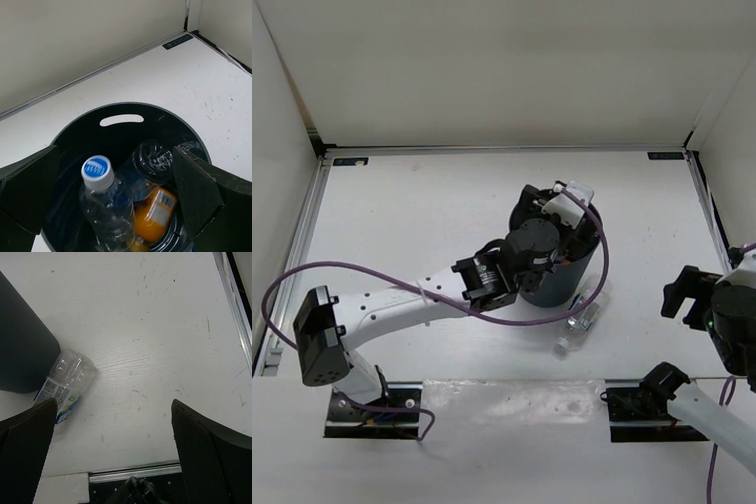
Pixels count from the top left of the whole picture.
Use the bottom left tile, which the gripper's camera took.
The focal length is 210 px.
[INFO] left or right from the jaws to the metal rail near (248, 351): right
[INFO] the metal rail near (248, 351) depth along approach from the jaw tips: 9 in
